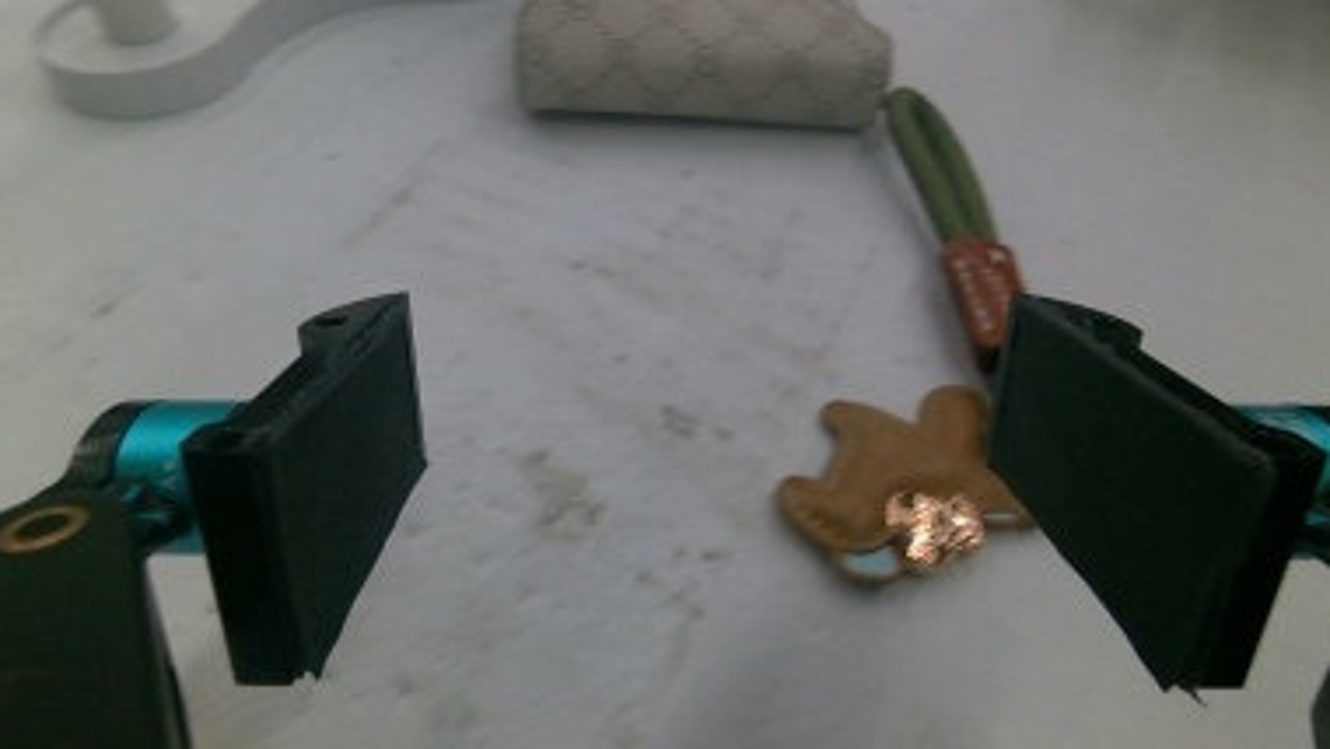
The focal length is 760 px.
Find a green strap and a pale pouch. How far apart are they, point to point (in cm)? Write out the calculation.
Green strap: at (932, 152), depth ≈ 21.2 cm
Pale pouch: at (712, 40), depth ≈ 21.4 cm
Offset across the image ≈ 6.9 cm
Depth offset = 21.4 - 21.2 = 0.2 cm
Straight-line distance = sqrt(offset across the image^2 + depth offset^2) = sqrt(6.9^2 + 0.2^2) = 6.9 cm
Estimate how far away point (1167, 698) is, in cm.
13.5
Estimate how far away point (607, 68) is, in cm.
21.4
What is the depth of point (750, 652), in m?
0.137
